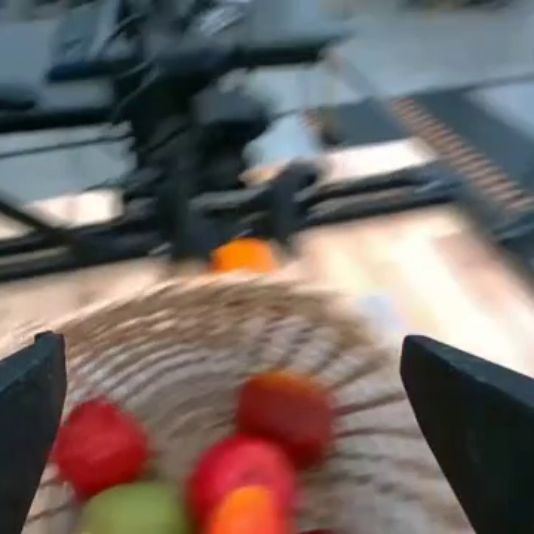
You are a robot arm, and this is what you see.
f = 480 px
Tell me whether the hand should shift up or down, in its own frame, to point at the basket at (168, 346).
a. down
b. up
a.
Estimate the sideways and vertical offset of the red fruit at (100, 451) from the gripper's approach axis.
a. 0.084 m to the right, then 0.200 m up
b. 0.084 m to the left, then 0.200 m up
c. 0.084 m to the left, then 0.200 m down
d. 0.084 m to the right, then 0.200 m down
c.
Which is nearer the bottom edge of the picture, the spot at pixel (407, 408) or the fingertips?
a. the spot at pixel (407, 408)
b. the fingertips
a.
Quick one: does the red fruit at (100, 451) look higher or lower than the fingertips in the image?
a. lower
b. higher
a.
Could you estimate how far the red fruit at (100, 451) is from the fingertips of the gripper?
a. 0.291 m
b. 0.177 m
a.
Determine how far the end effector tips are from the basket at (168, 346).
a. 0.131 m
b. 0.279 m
b.
